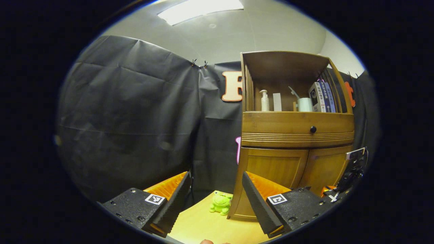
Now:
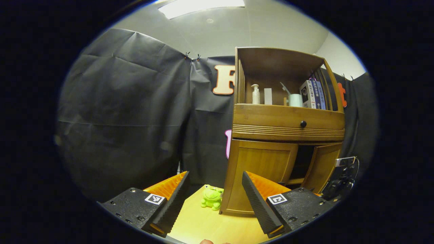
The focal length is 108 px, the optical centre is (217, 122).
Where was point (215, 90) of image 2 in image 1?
[224, 98]
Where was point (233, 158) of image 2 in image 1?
[243, 166]
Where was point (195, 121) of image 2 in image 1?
[205, 129]
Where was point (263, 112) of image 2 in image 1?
[272, 119]
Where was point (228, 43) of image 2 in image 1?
[233, 47]
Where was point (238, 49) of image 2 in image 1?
[244, 54]
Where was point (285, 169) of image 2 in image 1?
[295, 176]
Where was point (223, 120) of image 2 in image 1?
[233, 127]
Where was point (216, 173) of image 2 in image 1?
[226, 180]
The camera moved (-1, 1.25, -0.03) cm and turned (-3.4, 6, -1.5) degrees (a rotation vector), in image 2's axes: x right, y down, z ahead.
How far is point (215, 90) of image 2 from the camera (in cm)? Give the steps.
Same point in image 1: (224, 98)
Lens distortion: too large to triangulate
Depth by eye ≈ 86.8 cm
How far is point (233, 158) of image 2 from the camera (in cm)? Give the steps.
Same point in image 1: (243, 166)
Lens distortion: too large to triangulate
Depth by eye ≈ 41.1 cm
